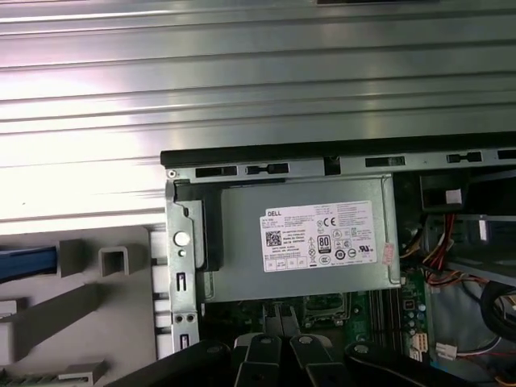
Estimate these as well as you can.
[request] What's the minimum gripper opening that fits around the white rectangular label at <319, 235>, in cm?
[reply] 4.3 cm.
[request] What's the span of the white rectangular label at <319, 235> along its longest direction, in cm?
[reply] 7.7 cm.
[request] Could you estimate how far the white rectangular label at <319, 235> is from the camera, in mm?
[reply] 217 mm.
